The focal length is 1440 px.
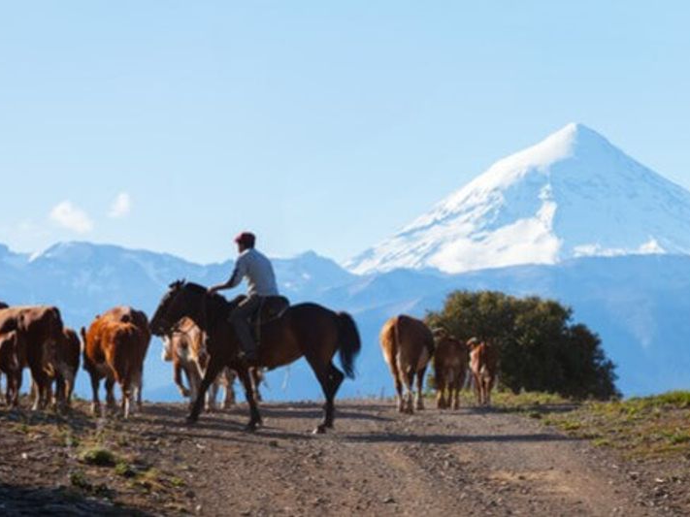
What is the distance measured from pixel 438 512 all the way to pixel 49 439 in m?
6.27

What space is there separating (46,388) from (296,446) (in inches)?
251

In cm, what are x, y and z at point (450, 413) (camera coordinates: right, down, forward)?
(233, 343, 3179)

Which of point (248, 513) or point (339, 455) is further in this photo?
point (339, 455)

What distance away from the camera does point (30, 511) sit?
14.9 metres

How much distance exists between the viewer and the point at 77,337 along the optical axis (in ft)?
91.4

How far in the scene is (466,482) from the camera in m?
19.6

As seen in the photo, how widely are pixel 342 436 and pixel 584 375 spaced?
4409 centimetres

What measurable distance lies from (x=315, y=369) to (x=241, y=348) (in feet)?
4.73

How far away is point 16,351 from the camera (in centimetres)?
2595

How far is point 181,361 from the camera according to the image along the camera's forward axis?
30876 mm

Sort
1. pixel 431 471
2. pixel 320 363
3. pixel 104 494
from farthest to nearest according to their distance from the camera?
pixel 320 363 → pixel 431 471 → pixel 104 494

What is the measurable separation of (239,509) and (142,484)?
1.42 metres

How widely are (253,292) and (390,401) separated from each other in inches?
670

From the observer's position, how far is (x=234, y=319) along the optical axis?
25.7m

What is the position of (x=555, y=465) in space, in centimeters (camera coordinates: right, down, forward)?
(314, 308, 2150)

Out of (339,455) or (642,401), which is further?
(642,401)

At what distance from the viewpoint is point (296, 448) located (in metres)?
22.5

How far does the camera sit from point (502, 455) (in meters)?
22.5

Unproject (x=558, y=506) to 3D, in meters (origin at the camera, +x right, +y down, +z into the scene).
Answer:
(2.66, 3.09, 17.95)

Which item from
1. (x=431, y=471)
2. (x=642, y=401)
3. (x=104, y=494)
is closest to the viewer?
(x=104, y=494)

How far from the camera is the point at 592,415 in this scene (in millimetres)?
29860

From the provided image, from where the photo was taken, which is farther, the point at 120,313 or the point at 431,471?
the point at 120,313
